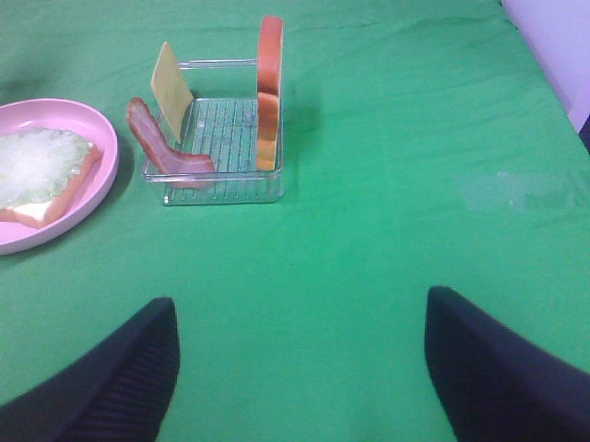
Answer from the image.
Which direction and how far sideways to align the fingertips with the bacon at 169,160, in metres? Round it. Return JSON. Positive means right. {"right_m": -0.12}
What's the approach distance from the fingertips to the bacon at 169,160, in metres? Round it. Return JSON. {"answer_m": 0.37}
